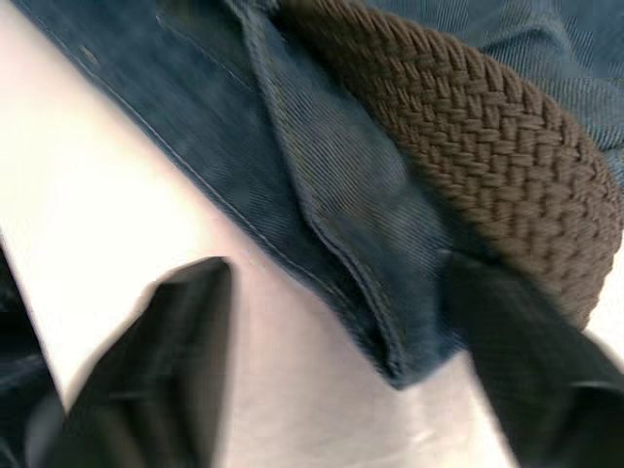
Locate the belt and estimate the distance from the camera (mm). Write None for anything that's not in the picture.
(487, 146), 89 millimetres
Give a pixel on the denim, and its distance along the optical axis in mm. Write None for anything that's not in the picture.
(323, 194), 107 millimetres
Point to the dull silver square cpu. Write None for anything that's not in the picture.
None
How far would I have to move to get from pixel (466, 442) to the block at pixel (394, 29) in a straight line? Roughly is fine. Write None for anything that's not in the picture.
None
